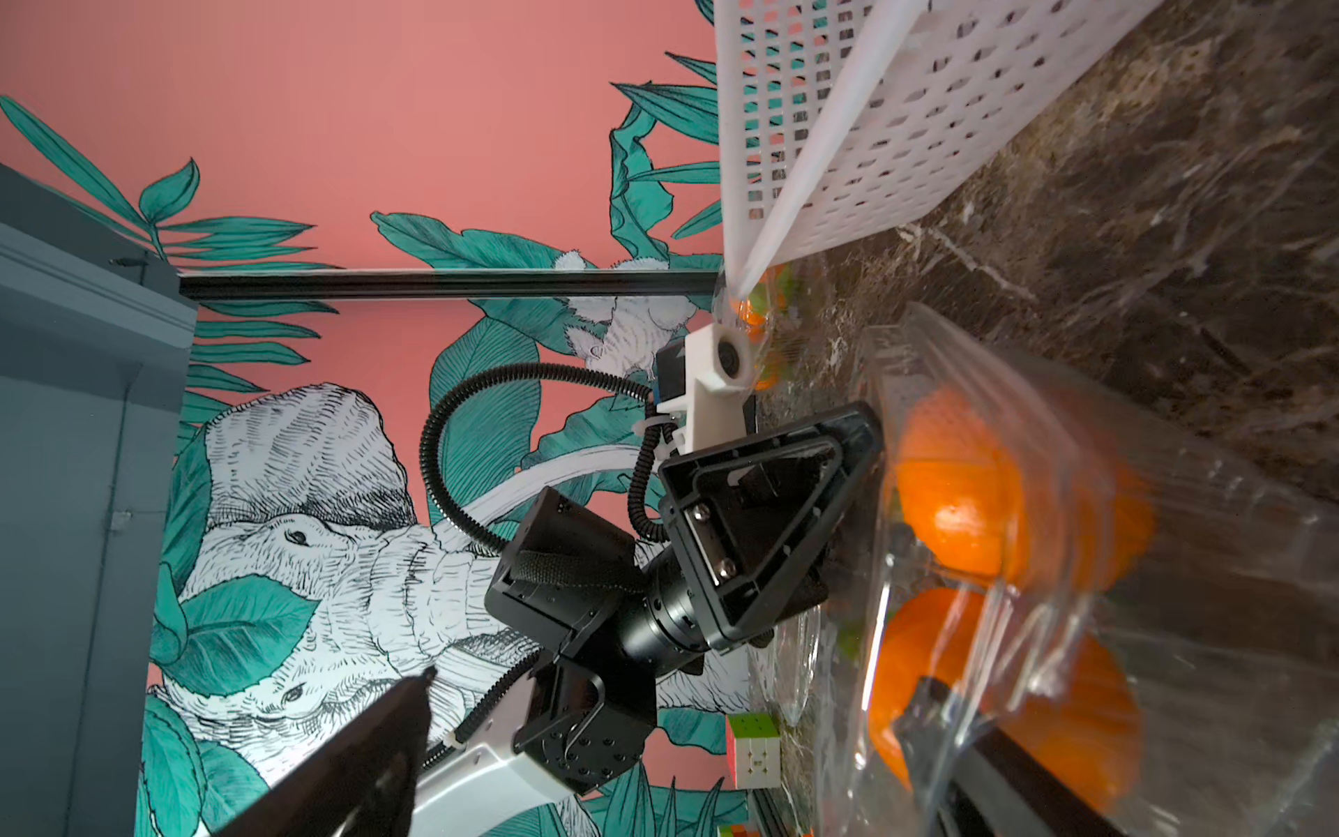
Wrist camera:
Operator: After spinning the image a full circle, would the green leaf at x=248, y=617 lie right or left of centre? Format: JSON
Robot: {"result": "left"}
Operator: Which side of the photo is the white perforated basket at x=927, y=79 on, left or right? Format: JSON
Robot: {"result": "right"}
